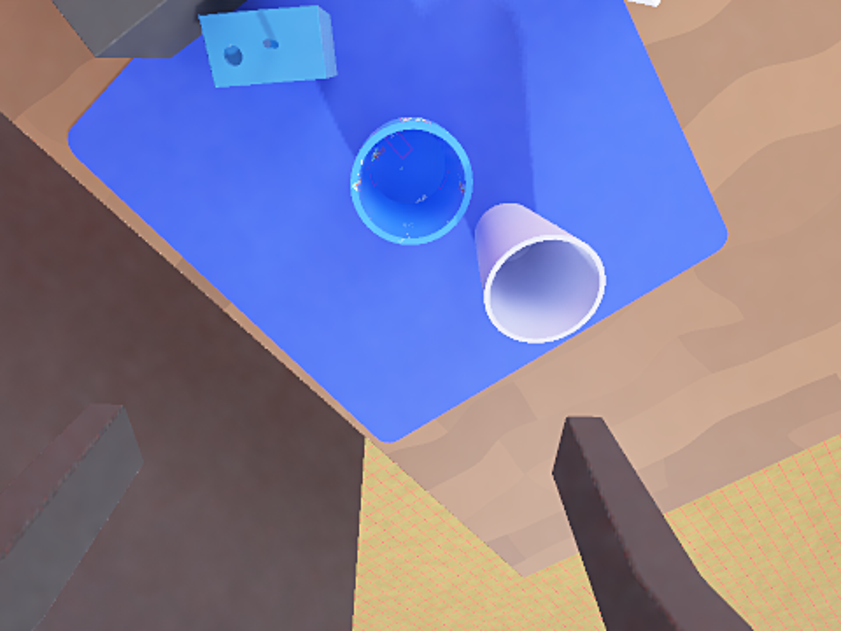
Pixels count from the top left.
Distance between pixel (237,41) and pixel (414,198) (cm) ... 15.6
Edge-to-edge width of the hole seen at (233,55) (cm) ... 1.0
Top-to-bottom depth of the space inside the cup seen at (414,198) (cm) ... 6.3
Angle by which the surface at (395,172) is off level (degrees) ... 0
